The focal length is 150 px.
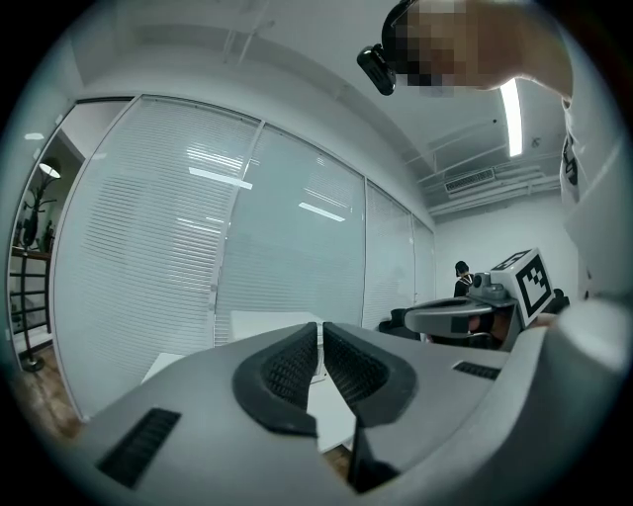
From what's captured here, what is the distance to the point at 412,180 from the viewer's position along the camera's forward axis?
226.5 centimetres

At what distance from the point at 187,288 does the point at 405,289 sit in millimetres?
1989

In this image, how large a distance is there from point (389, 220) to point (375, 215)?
0.880 feet

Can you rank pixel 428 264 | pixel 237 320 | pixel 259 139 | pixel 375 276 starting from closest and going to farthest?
pixel 237 320 → pixel 259 139 → pixel 375 276 → pixel 428 264

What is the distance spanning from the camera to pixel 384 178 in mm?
1650

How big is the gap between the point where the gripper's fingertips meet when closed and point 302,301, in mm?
830

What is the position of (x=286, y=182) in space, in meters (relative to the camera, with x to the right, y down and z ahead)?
(-0.201, -0.465, 0.936)

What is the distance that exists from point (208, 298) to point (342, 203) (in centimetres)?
113.4

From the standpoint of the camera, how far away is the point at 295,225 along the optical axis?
0.935 m

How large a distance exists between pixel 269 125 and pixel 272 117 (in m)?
0.111

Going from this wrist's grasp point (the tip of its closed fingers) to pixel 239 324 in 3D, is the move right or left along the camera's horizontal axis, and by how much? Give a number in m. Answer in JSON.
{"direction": "left", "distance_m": 0.285}

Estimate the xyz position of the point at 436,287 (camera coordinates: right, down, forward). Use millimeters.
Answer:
(2293, 681, 2361)

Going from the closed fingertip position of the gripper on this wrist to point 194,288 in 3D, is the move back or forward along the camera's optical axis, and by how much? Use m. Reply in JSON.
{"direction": "forward", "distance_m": 0.483}

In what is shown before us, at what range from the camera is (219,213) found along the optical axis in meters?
0.698

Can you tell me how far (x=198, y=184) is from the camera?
645 mm

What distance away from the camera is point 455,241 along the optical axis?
2.283 metres

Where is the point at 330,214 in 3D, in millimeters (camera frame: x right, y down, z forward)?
(109, -278, 1107)

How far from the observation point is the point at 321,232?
1.038 meters

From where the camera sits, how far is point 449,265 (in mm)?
2283

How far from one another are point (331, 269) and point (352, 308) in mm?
373

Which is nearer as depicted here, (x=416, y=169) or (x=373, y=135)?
(x=373, y=135)

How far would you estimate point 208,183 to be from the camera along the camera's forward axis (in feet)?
2.216

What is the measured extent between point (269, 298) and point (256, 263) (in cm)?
21.1

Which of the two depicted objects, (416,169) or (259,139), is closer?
(259,139)

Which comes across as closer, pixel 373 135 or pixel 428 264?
pixel 373 135

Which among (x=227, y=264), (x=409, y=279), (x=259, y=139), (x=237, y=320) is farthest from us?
(x=409, y=279)

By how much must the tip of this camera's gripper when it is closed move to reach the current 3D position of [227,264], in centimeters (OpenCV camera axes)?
(-46.1, 1.2, 58.8)
